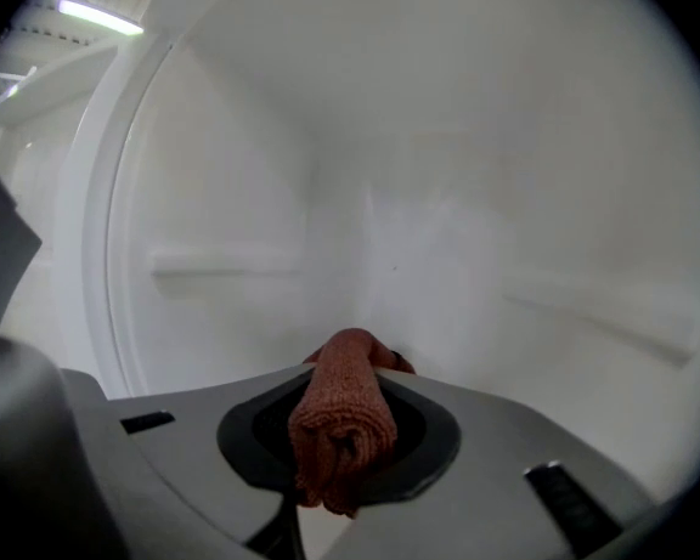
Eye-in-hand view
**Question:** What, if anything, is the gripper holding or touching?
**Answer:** The gripper is holding a rolled-up, reddish-brown cloth.

**Question:** Say the depth of the cabinet walls @ (501, 175). Answer in mm.
**Answer:** Looks like 116 mm.

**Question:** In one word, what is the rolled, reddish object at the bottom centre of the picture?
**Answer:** Towel

**Question:** Could you estimate how far point (257, 230) is from the camera? Answer in mm.
**Answer:** Maybe 143 mm.

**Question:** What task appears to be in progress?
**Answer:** A cloth appears to be being moved inside a white, box-like enclosure, possibly to wipe it or to be placed there.

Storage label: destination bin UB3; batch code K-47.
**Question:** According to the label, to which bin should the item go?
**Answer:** Bin UB3

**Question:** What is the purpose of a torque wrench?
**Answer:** A torque wrench is used to tighten a fastener to a specified torque.

**Question:** Tell me the distance between the camera and point (243, 307). Answer in mm.
**Answer:** It's roughly 145 mm from the lens.

